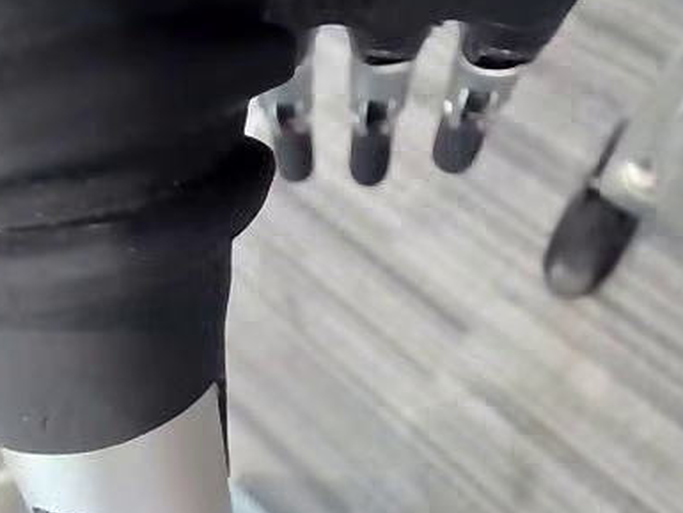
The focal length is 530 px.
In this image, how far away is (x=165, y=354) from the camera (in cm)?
6.5

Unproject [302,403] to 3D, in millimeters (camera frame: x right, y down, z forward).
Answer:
(-52, 196, 728)

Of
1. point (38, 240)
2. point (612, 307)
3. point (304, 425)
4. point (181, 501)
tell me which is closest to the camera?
point (38, 240)

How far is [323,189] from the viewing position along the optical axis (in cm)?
68.5

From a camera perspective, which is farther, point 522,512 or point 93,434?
point 522,512

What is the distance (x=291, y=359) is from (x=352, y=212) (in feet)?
0.715

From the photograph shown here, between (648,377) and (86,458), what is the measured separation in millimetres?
597

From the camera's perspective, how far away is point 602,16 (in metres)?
0.526

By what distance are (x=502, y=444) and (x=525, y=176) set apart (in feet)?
0.996

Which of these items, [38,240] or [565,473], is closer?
[38,240]

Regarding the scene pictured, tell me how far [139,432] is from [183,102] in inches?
1.64

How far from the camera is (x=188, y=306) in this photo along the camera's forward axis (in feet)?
0.211

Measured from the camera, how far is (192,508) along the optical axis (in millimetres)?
77

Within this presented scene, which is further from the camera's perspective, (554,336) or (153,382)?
(554,336)

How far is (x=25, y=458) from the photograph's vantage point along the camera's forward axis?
0.067 meters

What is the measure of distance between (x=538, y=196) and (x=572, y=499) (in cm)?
33.1

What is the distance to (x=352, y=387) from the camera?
2.276 ft

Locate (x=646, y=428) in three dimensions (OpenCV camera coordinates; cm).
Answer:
(31.2, 17.6, 54.9)

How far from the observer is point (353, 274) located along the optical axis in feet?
2.223

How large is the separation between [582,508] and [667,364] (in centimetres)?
18.3

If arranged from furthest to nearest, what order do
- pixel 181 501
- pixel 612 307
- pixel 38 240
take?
pixel 612 307
pixel 181 501
pixel 38 240

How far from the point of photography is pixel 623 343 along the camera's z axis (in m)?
0.550

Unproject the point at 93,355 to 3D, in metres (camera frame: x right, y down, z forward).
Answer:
(-0.027, 0.011, 0.060)
